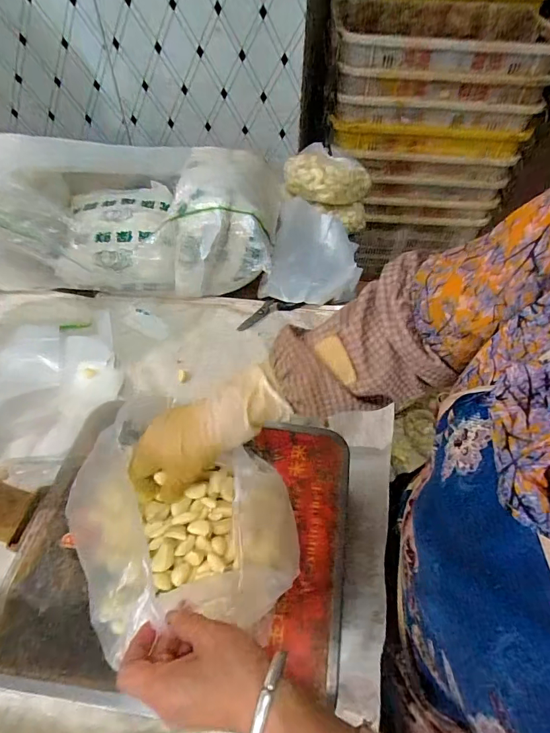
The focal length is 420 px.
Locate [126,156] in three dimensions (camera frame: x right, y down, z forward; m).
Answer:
(-0.284, -0.406, 0.801)

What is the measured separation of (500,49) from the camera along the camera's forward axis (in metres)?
1.06

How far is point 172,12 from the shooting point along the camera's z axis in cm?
104.8

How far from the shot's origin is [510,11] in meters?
1.33

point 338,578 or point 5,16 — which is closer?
point 338,578

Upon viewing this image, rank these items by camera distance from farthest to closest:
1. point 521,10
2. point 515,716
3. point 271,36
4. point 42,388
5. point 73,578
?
point 521,10
point 271,36
point 42,388
point 73,578
point 515,716

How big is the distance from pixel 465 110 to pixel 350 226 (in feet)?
2.25

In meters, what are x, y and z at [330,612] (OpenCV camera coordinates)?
(0.056, 0.240, 0.413)

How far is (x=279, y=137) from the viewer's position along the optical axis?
1243mm

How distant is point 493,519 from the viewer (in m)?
0.24

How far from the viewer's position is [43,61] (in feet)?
3.87

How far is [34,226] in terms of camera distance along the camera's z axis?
0.68m

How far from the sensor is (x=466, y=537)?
248 mm

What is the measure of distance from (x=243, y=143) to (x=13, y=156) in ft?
2.22

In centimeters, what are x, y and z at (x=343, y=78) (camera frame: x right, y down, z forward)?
(19.4, -81.4, 113.5)

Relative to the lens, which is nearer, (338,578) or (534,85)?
(338,578)

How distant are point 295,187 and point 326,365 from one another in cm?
63.3

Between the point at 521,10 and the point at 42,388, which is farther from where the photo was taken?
the point at 521,10

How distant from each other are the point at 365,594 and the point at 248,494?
0.19 meters

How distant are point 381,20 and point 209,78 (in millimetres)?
767

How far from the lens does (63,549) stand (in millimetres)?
455

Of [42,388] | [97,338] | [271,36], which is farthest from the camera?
[271,36]

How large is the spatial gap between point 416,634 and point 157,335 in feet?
1.88
